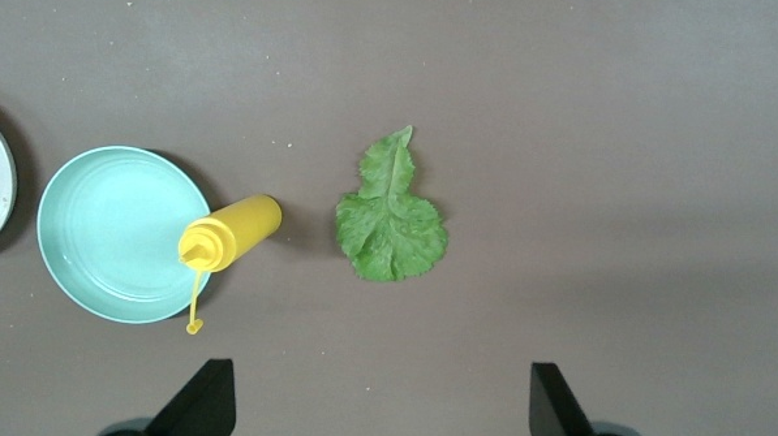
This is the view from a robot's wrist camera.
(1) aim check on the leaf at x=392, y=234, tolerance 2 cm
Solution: Nope.
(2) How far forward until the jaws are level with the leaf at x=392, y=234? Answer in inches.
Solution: 15 in forward.
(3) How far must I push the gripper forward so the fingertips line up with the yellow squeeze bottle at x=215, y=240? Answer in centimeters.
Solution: Around 25 cm forward.
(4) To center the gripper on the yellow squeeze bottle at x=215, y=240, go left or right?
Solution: Left, judging by the image.
